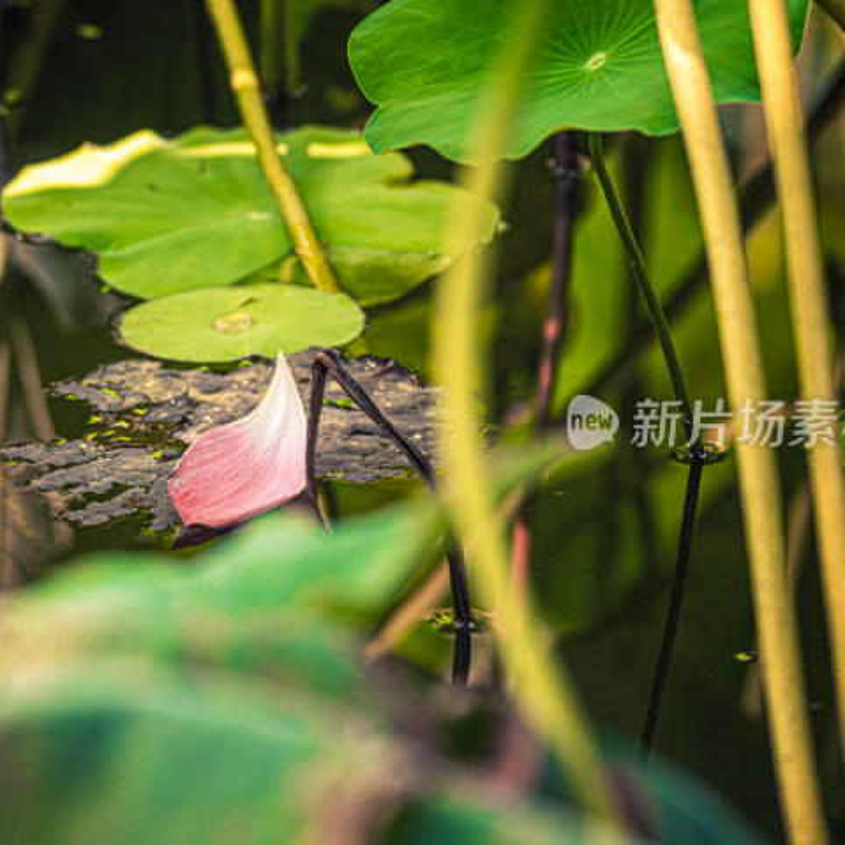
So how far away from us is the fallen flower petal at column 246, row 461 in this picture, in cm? Around 92.3 cm.
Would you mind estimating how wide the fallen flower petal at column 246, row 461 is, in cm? Around 6.5 cm.
